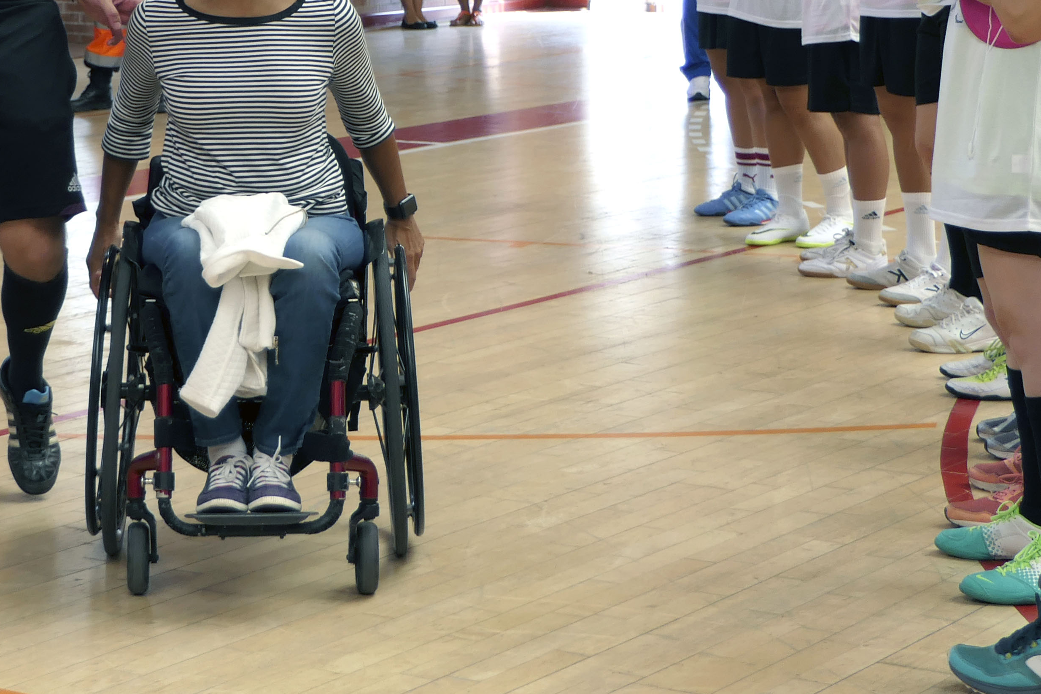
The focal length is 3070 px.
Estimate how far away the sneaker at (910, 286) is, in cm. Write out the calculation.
Opposite edges: (886, 304), (947, 271)
Real size across the line of sight: about 19.1 cm
Size in the image = sqrt((947 - 886)^2 + (304 - 271)^2) = 69 px
Distance = focal length * real size / size in the image = 3070 * 19.1 / 69 = 849.8 cm
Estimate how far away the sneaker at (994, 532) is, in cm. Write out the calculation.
Opposite edges: (947, 554), (1033, 523)
Real size across the line of sight: about 16.6 cm
Size in the image = sqrt((1033 - 947)^2 + (554 - 523)^2) = 91 px
Distance = focal length * real size / size in the image = 3070 * 16.6 / 91 = 560.0 cm
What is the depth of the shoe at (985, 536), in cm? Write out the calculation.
Opposite edges: (945, 554), (1032, 523)
Real size across the line of sight: about 16.7 cm
Size in the image = sqrt((1032 - 945)^2 + (554 - 523)^2) = 92 px
Distance = focal length * real size / size in the image = 3070 * 16.7 / 92 = 557.3 cm
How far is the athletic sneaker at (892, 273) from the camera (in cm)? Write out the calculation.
Opposite edges: (854, 288), (919, 260)
Real size across the line of sight: about 19.6 cm
Size in the image = sqrt((919 - 854)^2 + (288 - 260)^2) = 71 px
Distance = focal length * real size / size in the image = 3070 * 19.6 / 71 = 847.5 cm
